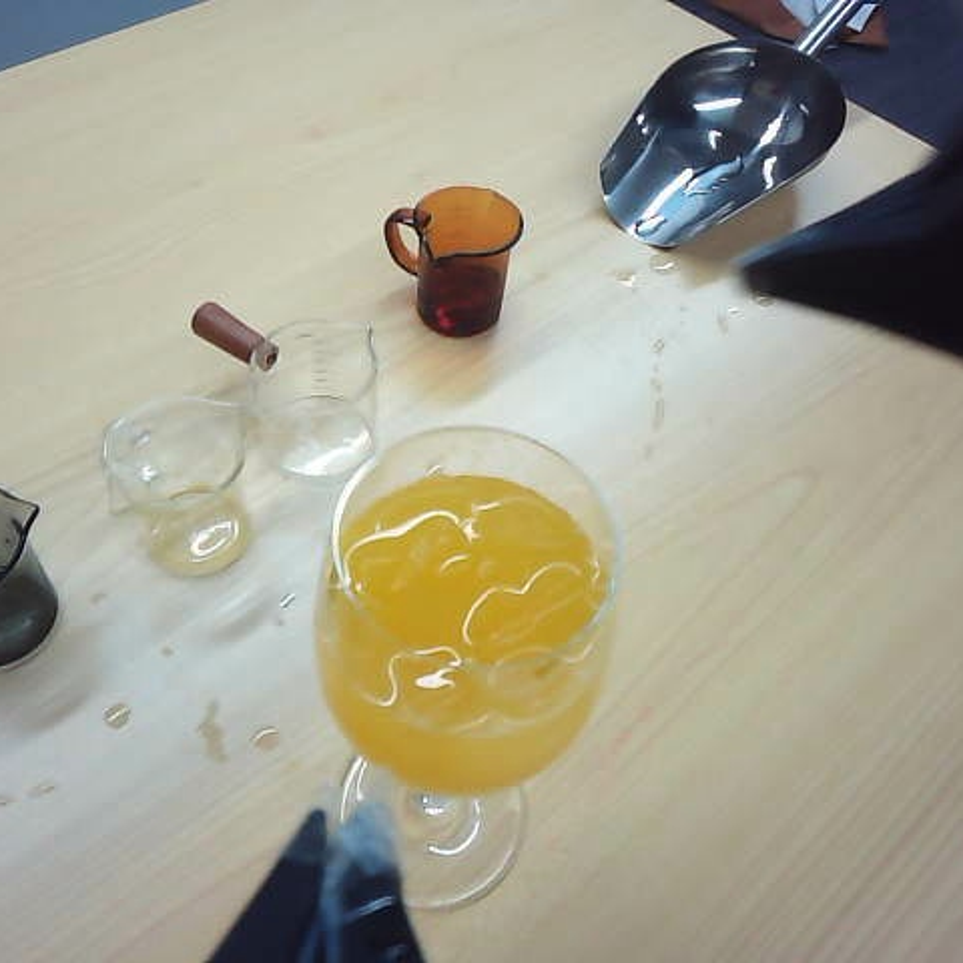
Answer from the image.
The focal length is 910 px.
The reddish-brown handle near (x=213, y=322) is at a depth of 46 cm.
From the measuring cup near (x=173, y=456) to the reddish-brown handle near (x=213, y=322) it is 7 cm.
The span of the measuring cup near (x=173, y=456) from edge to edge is 6 cm.
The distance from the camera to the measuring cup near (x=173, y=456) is 46 cm.
